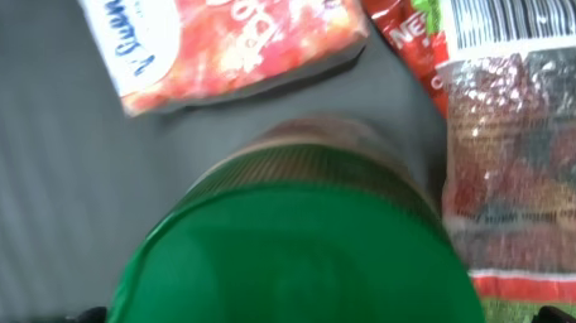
Query: Depth estimate for the spot at pixel (528,136), please. Reply in plain English.
Result: Looks like 103 millimeters.
Query: distance the spot at pixel (200,130) and the spot at pixel (403,109)
Reply in plain English.
Result: They're about 74 millimeters apart.
Query: How distant is the spot at pixel (58,67) from the spot at pixel (192,231)? Reply in plain English.
Result: Close to 121 millimeters.
